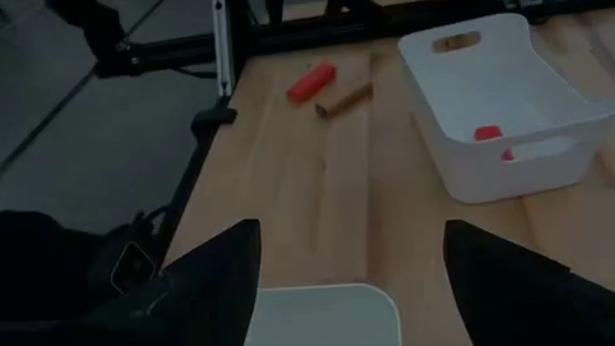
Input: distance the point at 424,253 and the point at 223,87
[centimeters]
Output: Best guess: 39.1 centimetres.
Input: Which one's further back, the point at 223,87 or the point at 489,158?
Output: I think the point at 223,87.
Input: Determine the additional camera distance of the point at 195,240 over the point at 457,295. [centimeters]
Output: Roughly 31.3 centimetres farther from the camera.
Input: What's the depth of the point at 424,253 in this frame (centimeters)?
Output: The point at 424,253 sits about 34.7 centimetres away.
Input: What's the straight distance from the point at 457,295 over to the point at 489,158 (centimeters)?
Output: The distance is about 25.6 centimetres.
